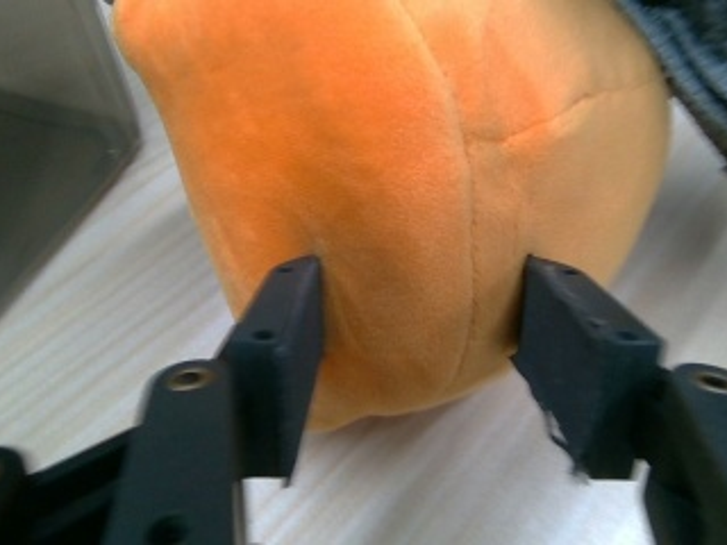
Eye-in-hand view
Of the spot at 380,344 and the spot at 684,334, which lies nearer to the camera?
The spot at 380,344.

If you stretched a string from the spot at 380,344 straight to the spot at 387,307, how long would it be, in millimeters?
About 7 millimeters.

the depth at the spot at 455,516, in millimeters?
About 136 millimeters.

